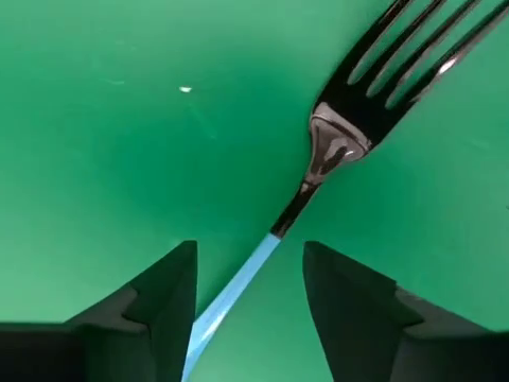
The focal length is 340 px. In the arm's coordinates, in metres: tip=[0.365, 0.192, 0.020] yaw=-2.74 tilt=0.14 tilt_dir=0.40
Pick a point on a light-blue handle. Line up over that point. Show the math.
Light-blue handle: pixel (233, 292)
Where the gripper would land: (255, 225)
Error right in the image ≈ -0.007 m
Error up in the image ≈ -0.027 m
Image right, in the arm's axes = (cos(yaw), sin(yaw)) = (cos(-2.74), sin(-2.74)) = (-0.920, -0.391)
Image up, in the arm's axes = (-sin(yaw), cos(yaw)) = (0.391, -0.920)
Move = error right * image right + error up * image up = -0.007 * (-0.920, -0.391) + (-0.027) * (0.391, -0.920) = (-0.004, 0.028) m
New position = tip + move = (0.365, 0.192) + (-0.004, 0.028) = (0.361, 0.220) m
Length of the move = sqrt((-0.004)^2 + 0.028^2) = 0.028 m
Lined up before moving (within 0.02 m)? 0.028 >= 0.02, so no
